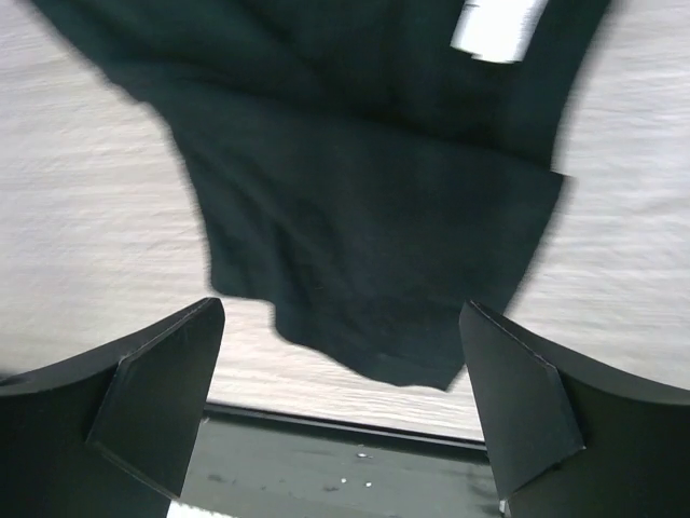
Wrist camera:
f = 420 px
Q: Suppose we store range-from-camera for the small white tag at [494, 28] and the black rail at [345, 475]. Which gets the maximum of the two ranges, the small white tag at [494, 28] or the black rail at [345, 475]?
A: the black rail
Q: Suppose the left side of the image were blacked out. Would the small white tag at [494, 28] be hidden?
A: no
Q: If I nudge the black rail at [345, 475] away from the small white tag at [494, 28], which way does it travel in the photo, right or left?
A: left
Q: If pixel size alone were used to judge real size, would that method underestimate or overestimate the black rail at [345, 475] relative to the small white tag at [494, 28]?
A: underestimate
